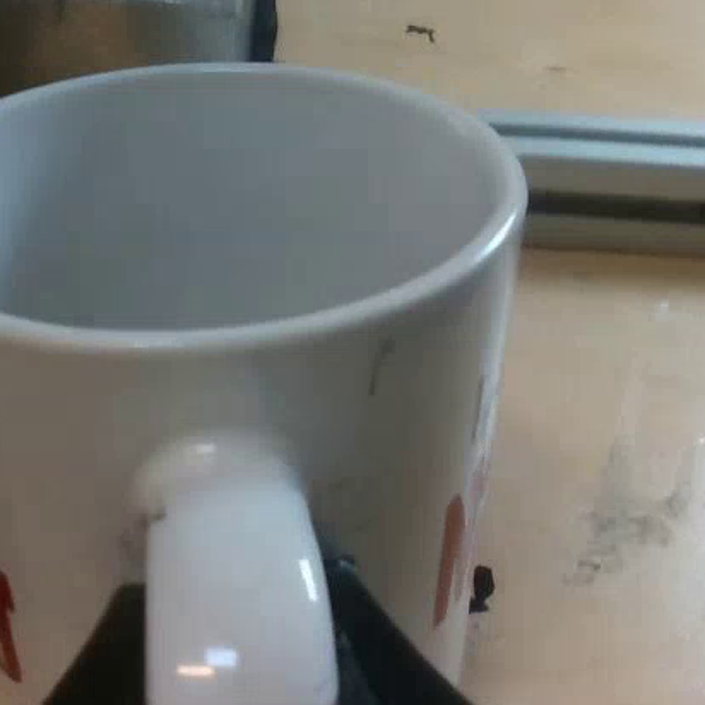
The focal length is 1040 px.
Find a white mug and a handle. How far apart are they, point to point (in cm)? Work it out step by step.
White mug: at (197, 300), depth ≈ 18.1 cm
Handle: at (240, 622), depth ≈ 8.7 cm
Offset in the image plane ≈ 3.7 cm
Depth offset = 18.1 − 8.7 = 9.4 cm
Distance = √(offset in the image plane² + depth offset²) = √(3.7² + 9.4²) = 10.1 cm
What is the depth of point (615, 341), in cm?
27.5
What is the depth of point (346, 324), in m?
0.11
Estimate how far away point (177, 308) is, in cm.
18.2
